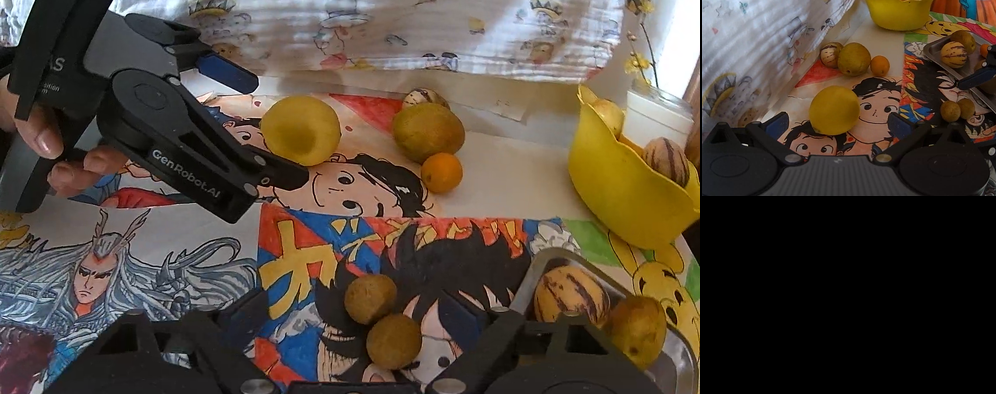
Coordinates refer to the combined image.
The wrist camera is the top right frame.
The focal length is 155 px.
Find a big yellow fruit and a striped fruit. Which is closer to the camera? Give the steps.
Big yellow fruit: pixel (835, 110), depth ≈ 15.6 cm
Striped fruit: pixel (830, 57), depth ≈ 26.8 cm
Comparison: 15.6 < 26.8
Answer: big yellow fruit
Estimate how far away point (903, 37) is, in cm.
35.0
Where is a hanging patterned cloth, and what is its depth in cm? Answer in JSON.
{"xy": [753, 4], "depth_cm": 9.8}
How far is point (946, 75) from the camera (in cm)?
21.8
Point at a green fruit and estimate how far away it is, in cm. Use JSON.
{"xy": [853, 59], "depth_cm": 23.6}
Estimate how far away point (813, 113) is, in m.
0.158
